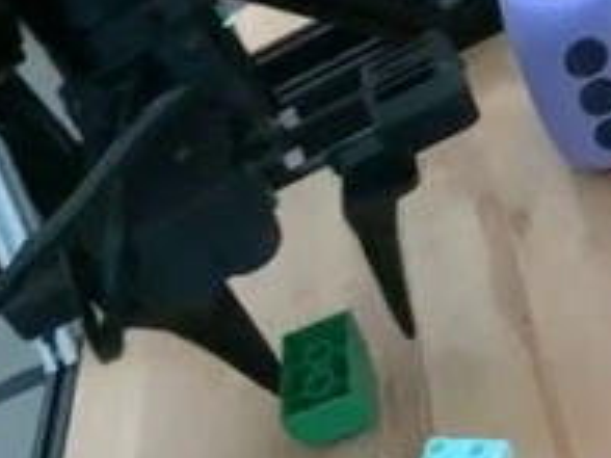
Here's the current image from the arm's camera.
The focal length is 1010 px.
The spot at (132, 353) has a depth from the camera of 51.2 centimetres.
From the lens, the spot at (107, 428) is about 47.9 centimetres away.
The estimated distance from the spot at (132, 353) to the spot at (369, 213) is 20.6 centimetres.
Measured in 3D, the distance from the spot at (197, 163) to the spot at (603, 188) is 19.4 centimetres.
